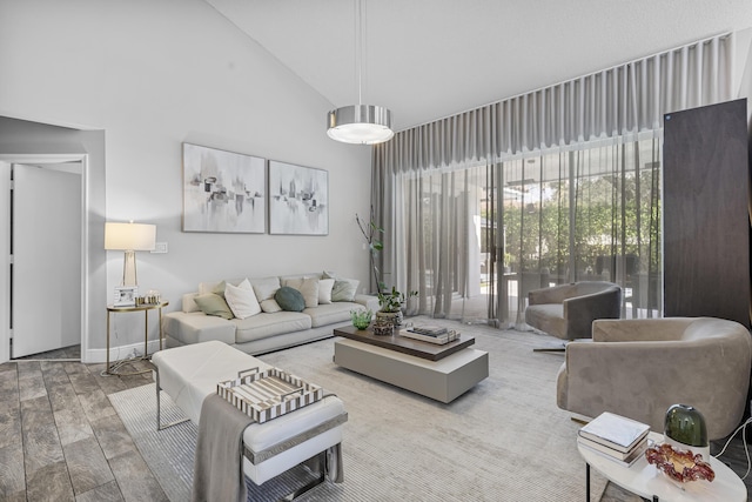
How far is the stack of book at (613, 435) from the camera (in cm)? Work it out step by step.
Opposite edges: (584, 425), (645, 449)
Actual size ≈ 26.4 cm
Size in pixels = √((645 − 584)² + (449 − 425)²) = 66 px
Focal length ≈ 360 px
Distance from the camera = focal length × actual size / size in pixels = 360 × 26.4 / 66 = 144.0 cm
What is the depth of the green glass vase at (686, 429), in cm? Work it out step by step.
Opposite edges: (670, 406), (709, 462)
Actual size ≈ 24.9 cm
Size in pixels = √((709 − 670)² + (462 − 406)²) = 68 px
Distance from the camera = focal length × actual size / size in pixels = 360 × 24.9 / 68 = 131.8 cm
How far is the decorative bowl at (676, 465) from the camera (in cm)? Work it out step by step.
Opposite edges: (645, 454), (714, 476)
Actual size ≈ 25.2 cm
Size in pixels = √((714 − 645)² + (476 − 454)²) = 72 px
Distance from the camera = focal length × actual size / size in pixels = 360 × 25.2 / 72 = 126.0 cm
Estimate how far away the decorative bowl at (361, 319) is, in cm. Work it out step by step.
Opposite edges: (351, 320), (372, 320)
Actual size ≈ 20.9 cm
Size in pixels = 372 − 351 = 21 px
Distance from the camera = focal length × actual size / size in pixels = 360 × 20.9 / 21 = 358.3 cm
